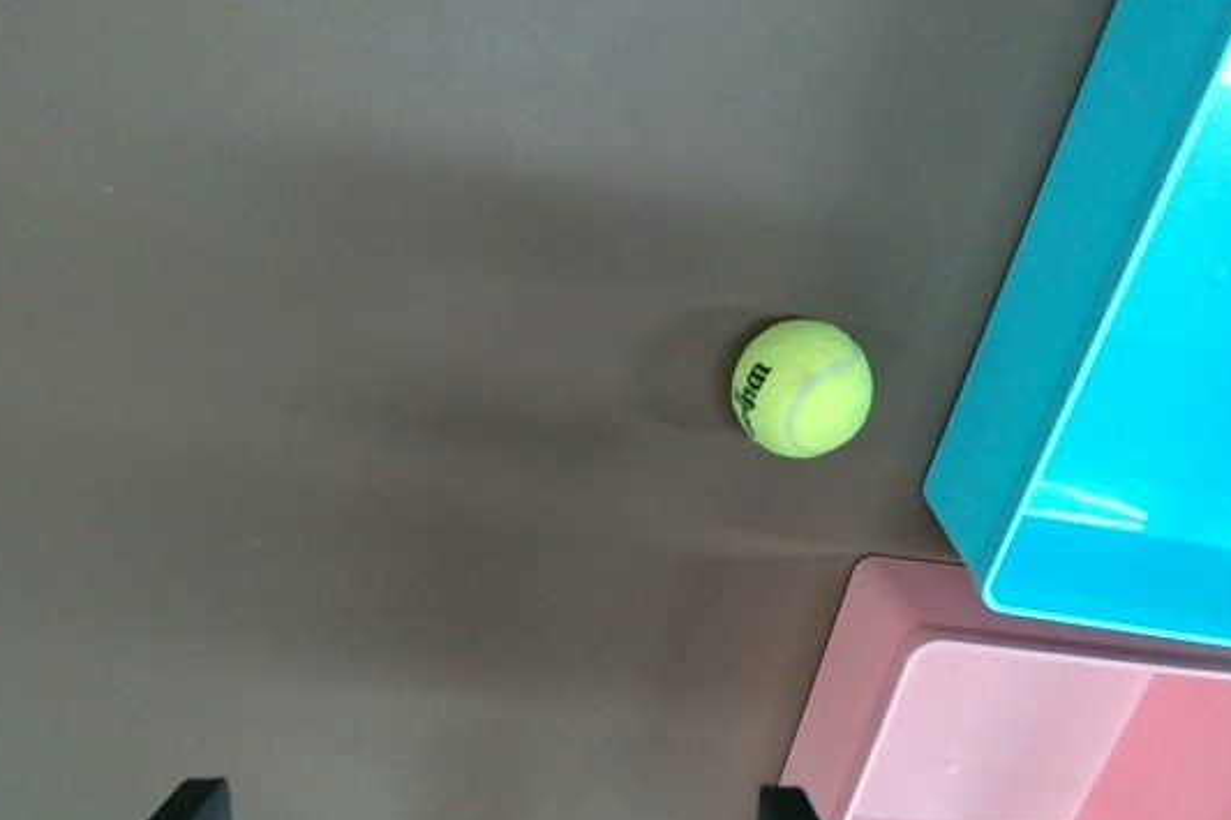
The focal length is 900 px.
the tennis ball seen at (800, 386) width estimate: 7 cm
estimated depth of the blue bin seen at (1077, 366): 38 cm
point-to-point distance the blue bin seen at (1077, 366)–the tennis ball seen at (800, 386): 12 cm
